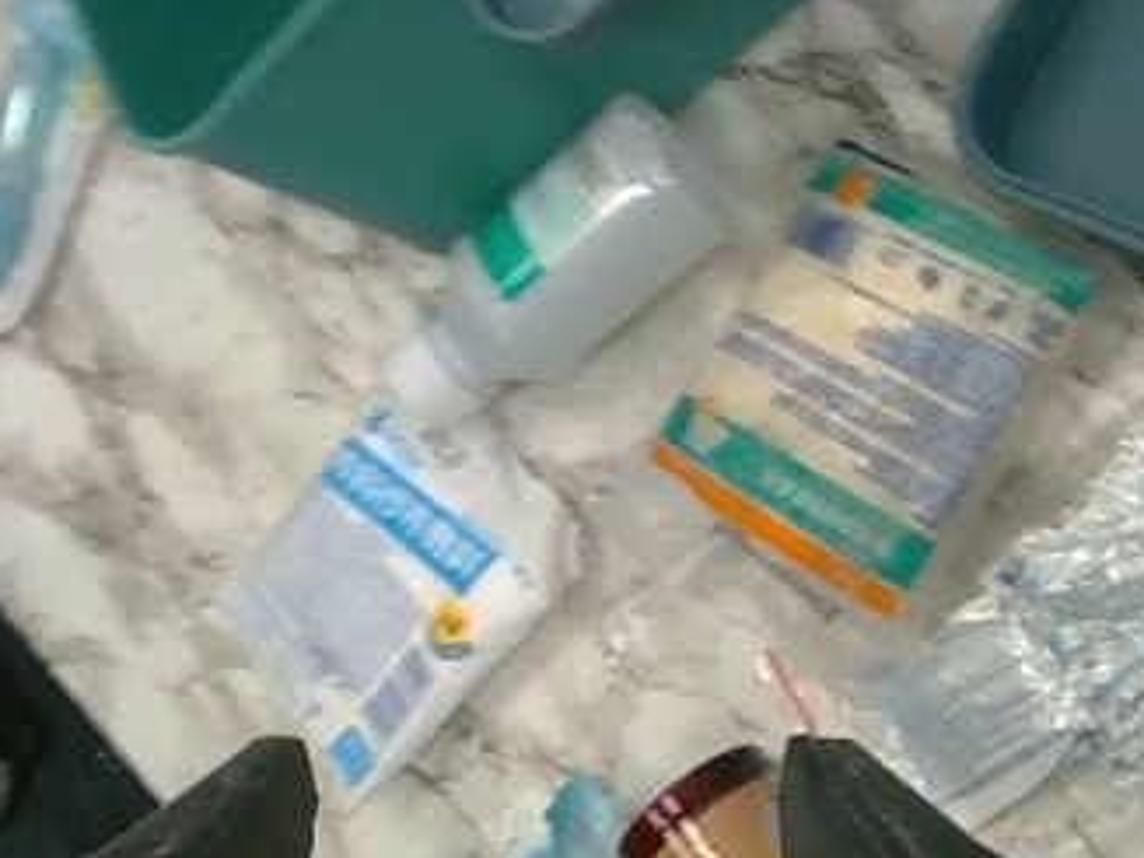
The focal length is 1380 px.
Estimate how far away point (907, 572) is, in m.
0.319
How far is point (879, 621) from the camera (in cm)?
33.3
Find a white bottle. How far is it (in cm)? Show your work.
Pixel: (627, 208)
Edges: (404, 411), (688, 152)
Apparent size = √((688 − 404)² + (411 − 152)²) = 384 px
Actual size ≈ 10.3 cm
Distance = focal length × actual size / apparent size = 1380 × 10.3 / 384 = 37.0 cm
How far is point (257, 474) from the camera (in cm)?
45.4
